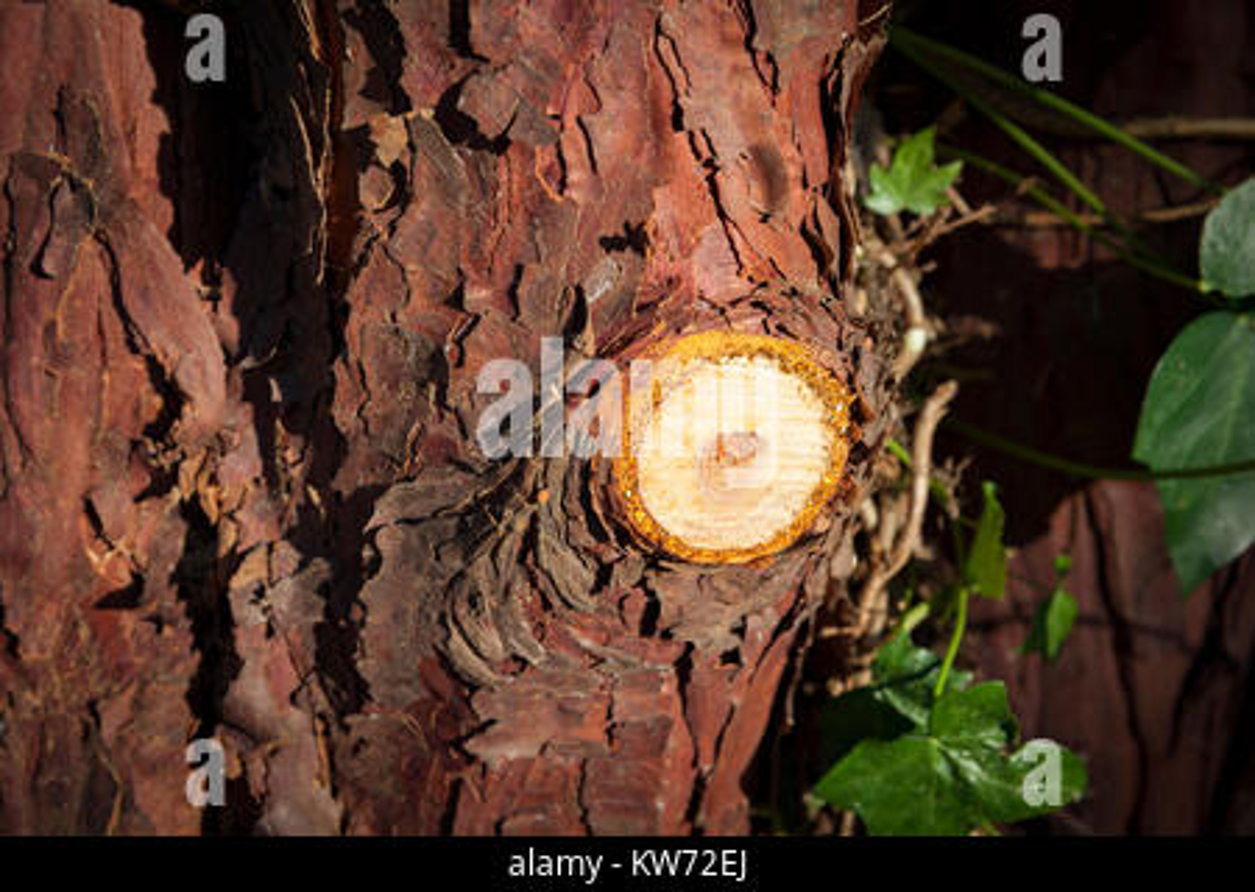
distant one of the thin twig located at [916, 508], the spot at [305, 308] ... the thin twig located at [916, 508]
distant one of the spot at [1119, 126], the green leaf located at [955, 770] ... the spot at [1119, 126]
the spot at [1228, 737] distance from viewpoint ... 0.39 meters
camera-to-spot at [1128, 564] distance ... 0.38 meters
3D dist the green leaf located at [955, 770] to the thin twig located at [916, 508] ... 0.08 meters
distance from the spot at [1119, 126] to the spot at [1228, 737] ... 0.20 meters
